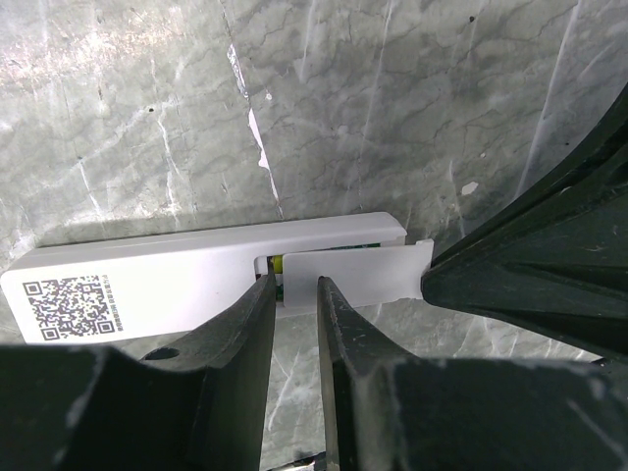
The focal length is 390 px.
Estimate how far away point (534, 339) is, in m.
0.216
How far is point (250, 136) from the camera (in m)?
0.148
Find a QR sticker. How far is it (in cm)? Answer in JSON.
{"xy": [71, 308], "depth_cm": 13.8}
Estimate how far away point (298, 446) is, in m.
0.216
